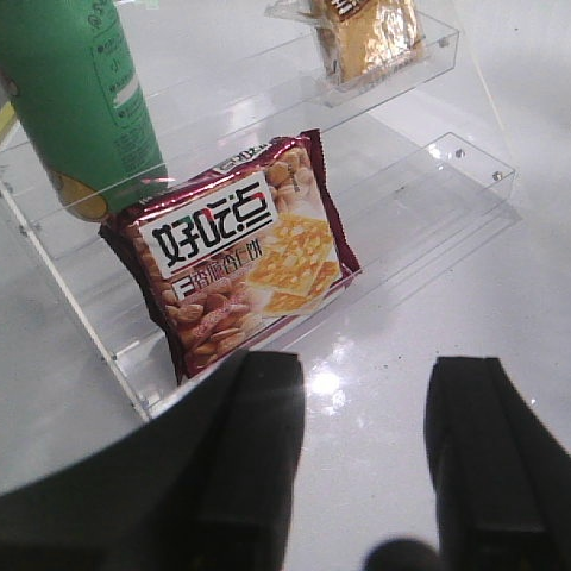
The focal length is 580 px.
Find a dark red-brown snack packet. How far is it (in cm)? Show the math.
Position in the image: (238, 252)
Opposite edges: (145, 299), (333, 207)
Size in pixels = √((333 - 145)² + (299 - 207)²) = 209 px
Actual size ≈ 13.5 cm
Depth = focal length · actual size / size in pixels = 580 · 13.5 / 209 = 37.5 cm
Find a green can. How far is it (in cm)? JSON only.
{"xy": [57, 52], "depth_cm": 28.3}
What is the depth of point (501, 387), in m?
0.104
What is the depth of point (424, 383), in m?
0.396
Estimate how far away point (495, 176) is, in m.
0.543
